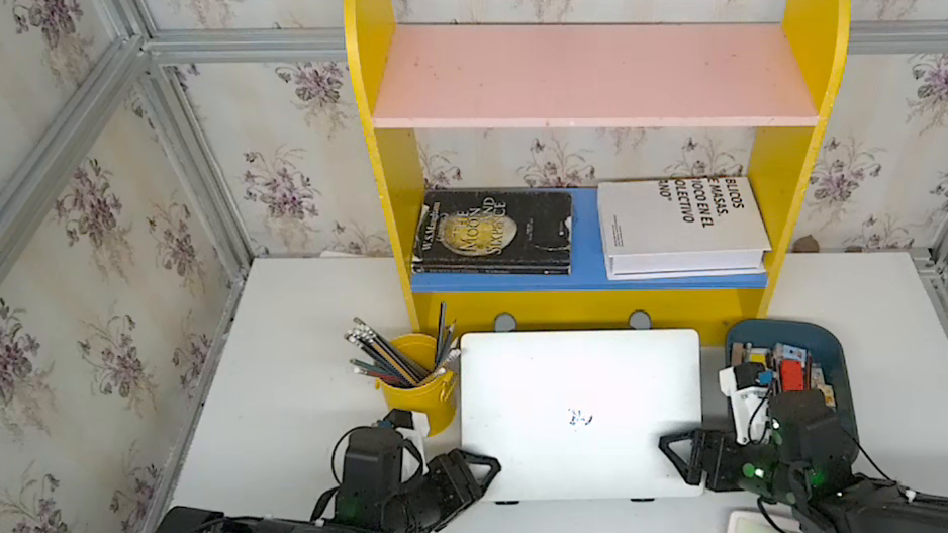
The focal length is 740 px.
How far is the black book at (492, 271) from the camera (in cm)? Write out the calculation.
True size ~ 20.9 cm
Endpoints: (415, 272), (570, 270)
Apparent size = sqrt((570 - 415)**2 + (272 - 270)**2) = 155 px
Depth = focal length * true size / apparent size = 740 * 20.9 / 155 = 99.8 cm
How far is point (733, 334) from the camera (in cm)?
104.9
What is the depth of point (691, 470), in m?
0.823
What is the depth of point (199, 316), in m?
1.138
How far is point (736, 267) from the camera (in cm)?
102.1
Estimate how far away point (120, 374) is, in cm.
95.0
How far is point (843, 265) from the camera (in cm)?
124.8
